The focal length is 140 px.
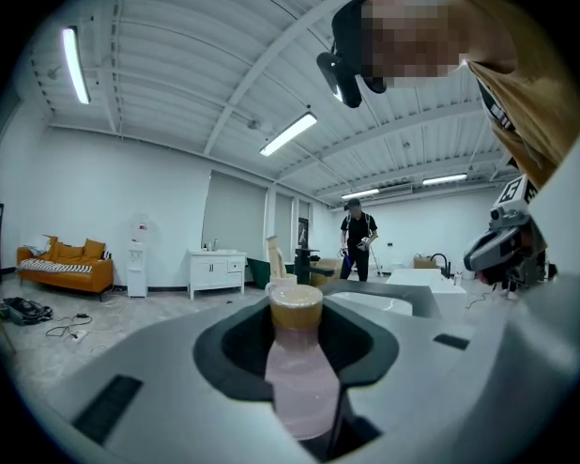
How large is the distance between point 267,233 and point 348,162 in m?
2.59

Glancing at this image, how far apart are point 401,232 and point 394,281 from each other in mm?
3436

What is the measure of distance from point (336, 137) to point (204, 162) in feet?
8.73

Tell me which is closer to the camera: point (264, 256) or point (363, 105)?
point (363, 105)

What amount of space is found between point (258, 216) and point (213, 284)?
1.94m

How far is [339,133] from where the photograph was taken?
2.05 metres

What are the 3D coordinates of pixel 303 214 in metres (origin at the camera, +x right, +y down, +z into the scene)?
(0.450, -0.577, 4.638)

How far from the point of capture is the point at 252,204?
134.91 inches

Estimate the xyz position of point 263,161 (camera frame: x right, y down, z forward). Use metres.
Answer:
(-0.613, -1.615, 2.990)

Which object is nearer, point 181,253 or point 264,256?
point 181,253

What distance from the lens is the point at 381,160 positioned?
2589 millimetres

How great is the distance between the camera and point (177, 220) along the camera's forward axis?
2200 mm

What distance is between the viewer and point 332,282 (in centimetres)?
73.0

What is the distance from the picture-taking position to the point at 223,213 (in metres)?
2.91

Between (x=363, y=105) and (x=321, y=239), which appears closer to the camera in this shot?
(x=363, y=105)

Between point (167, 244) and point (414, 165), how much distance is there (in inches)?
212.98

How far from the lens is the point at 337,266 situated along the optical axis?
10.428 ft

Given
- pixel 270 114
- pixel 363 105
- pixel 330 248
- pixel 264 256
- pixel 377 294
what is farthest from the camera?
pixel 330 248

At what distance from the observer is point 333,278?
299.8cm

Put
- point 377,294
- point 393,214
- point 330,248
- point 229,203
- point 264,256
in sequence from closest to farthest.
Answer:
point 377,294
point 229,203
point 264,256
point 393,214
point 330,248

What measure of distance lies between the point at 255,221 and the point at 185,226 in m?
1.61

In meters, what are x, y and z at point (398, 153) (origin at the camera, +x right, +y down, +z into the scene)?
(2.233, -1.612, 2.254)

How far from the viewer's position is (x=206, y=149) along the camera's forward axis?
221.5 cm
